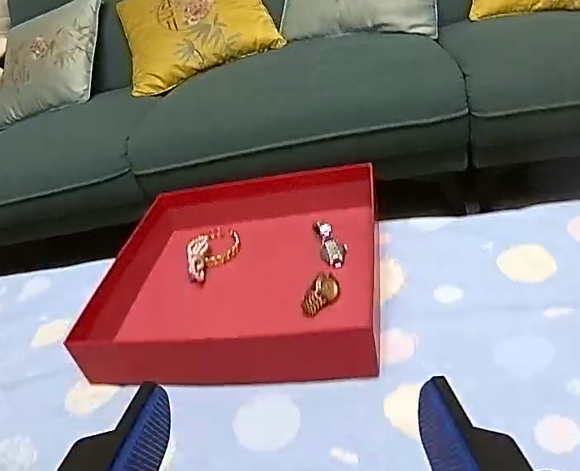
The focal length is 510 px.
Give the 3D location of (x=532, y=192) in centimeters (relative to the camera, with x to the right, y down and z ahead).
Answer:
(58.2, -10.7, 113.3)

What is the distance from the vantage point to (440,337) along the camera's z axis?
1.173 feet

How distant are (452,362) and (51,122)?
4.089 ft

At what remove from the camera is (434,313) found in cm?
38.0

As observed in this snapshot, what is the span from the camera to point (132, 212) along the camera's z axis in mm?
1157

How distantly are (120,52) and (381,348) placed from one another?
137.6 centimetres

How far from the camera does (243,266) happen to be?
0.50 metres

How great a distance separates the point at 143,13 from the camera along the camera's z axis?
132.5 centimetres

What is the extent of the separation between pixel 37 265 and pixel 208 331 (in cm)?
126.1

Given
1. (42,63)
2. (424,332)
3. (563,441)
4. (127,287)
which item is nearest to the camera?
(563,441)

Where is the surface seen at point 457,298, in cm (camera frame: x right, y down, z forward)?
(13.2, 4.9, 38.6)

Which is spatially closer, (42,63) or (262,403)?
(262,403)

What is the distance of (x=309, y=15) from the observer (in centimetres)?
126.3

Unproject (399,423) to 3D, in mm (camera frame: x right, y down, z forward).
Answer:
(69, 118, 304)

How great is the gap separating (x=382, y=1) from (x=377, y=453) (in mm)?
1164

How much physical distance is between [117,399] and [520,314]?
0.32 meters

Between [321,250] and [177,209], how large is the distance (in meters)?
0.18

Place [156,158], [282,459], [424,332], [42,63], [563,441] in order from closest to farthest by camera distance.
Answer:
[563,441] → [282,459] → [424,332] → [156,158] → [42,63]

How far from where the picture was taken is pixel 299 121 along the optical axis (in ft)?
3.17

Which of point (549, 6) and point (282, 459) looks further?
point (549, 6)

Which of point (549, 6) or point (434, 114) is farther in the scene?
point (549, 6)

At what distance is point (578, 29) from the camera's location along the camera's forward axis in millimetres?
935

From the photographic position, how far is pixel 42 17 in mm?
1427
